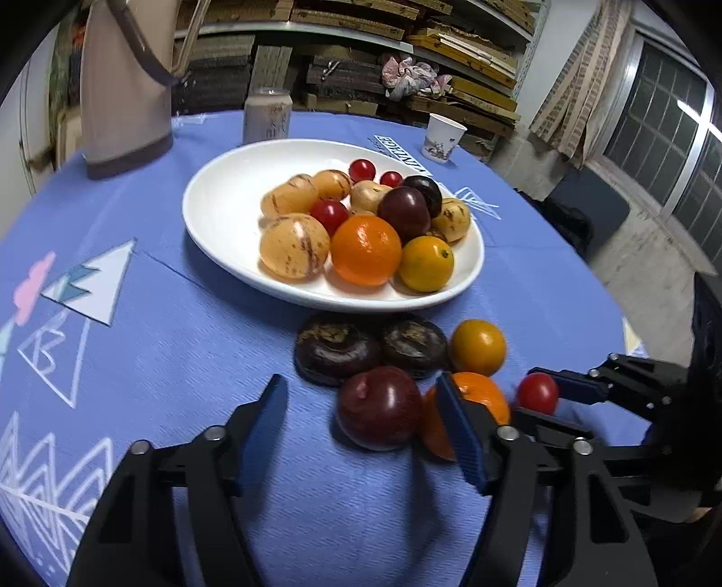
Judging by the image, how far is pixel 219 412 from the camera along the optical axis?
0.394 ft

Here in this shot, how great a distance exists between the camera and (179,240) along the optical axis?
18.5 centimetres

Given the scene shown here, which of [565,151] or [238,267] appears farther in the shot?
[565,151]

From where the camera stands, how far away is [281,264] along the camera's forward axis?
157 millimetres

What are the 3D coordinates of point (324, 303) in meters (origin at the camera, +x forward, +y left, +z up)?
(0.134, 0.018, 0.002)

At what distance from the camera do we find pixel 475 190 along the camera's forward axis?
401 mm

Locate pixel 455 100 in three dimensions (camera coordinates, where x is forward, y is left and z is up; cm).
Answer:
(107.5, -48.2, 106.3)

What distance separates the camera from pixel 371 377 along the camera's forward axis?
0.123m

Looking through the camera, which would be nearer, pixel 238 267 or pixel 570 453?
pixel 570 453

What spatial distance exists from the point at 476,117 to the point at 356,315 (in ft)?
5.174

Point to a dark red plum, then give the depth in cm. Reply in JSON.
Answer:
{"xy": [379, 407], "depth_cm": 11.2}

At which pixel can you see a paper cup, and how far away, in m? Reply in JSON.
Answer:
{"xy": [445, 138], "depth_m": 0.410}

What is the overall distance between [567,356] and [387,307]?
0.653 ft

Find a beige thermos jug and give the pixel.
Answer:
(126,90)

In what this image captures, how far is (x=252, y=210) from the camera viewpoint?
21.7cm

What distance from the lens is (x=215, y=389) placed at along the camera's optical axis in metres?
0.127

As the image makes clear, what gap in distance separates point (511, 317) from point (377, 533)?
0.654 ft

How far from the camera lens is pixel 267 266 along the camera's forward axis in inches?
6.42

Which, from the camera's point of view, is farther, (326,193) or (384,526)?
(326,193)

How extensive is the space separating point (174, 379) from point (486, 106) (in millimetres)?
1687
